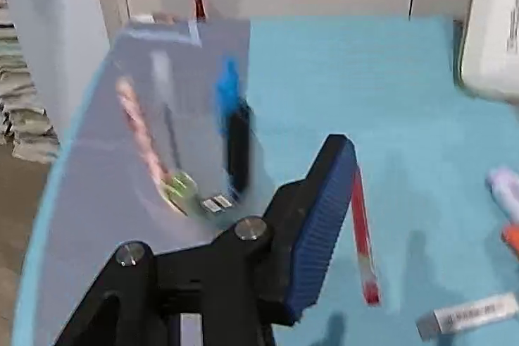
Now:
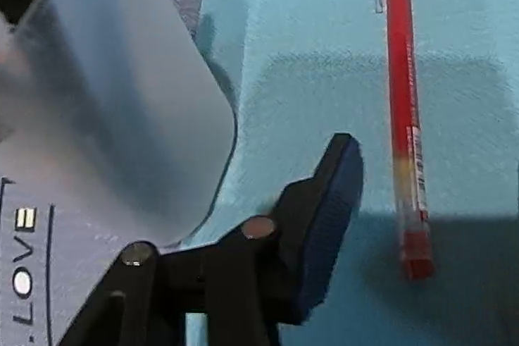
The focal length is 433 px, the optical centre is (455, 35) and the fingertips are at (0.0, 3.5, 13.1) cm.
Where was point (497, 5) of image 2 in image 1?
[398, 183]
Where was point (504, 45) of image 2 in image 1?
[407, 204]
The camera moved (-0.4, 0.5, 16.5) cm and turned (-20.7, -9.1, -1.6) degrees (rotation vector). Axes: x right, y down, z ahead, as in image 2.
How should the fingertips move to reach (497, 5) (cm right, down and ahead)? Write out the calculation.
Same point in image 1: (398, 183)
Lens distortion: too large to triangulate
Estimated depth ≈ 17.7 cm
Right of the camera = (x - centre x) × depth / focal length = (497 - 455) × 17.7 / 433 = 1.7 cm
Down from the camera = (y - centre y) × depth / focal length = (5 - 35) × 17.7 / 433 = -1.2 cm
Offset = (right, down, depth) - fingertips = (1.7, -1.2, 17.7) - (0.0, 3.5, 13.1) = (1.7, -4.7, 4.6) cm
Between the fingers? no
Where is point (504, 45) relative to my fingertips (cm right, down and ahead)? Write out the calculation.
Same point in image 1: (407, 204)
Lens distortion: too large to triangulate
Estimated depth ≈ 16.5 cm
Right of the camera = (x - centre x) × depth / focal length = (504 - 455) × 16.5 / 433 = 1.9 cm
Down from the camera = (y - centre y) × depth / focal length = (45 - 35) × 16.5 / 433 = 0.4 cm
Offset = (right, down, depth) - fingertips = (1.9, 0.4, 16.5) - (0.0, 3.5, 13.1) = (1.9, -3.1, 3.4) cm
Between the fingers? no
